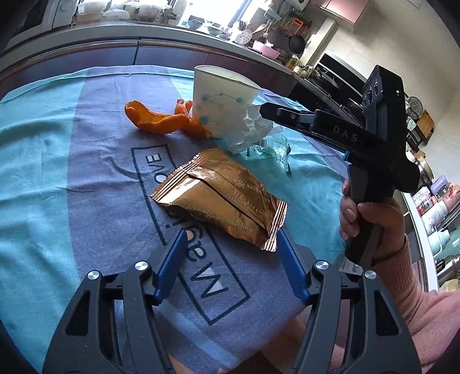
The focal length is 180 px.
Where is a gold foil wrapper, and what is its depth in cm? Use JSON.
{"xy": [213, 187], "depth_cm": 14.2}
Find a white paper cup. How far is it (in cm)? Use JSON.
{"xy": [222, 92], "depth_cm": 17.5}
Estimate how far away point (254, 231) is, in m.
0.14
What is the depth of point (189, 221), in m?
0.14
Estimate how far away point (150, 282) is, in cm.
6.6
